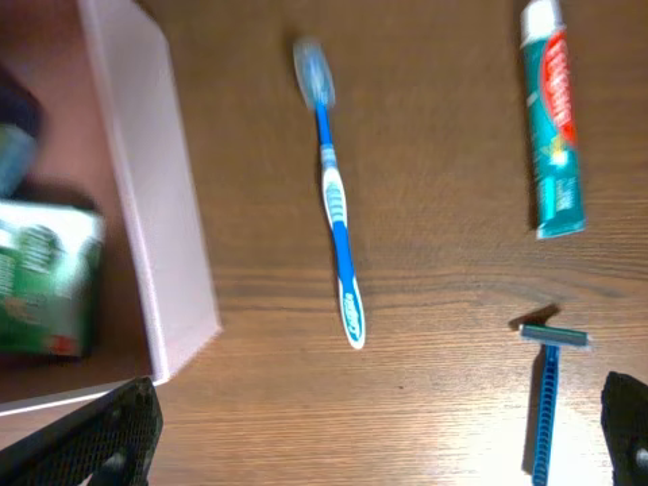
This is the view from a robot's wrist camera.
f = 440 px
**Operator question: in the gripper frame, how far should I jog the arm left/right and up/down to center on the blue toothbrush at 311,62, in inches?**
Move 1.4 in left and 2.4 in up.

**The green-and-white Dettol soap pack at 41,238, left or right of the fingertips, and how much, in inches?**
Close to 7.4 in left.

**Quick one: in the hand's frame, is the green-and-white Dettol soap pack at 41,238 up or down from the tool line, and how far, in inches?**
Move the gripper 1.2 in down.

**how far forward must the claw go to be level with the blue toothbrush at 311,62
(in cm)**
About 20.9 cm.

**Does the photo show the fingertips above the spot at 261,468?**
Yes.

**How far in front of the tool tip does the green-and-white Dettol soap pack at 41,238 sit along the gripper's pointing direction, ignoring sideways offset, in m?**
About 0.153 m.

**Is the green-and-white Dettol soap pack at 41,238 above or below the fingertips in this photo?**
The green-and-white Dettol soap pack at 41,238 appears above the fingertips in the photo.

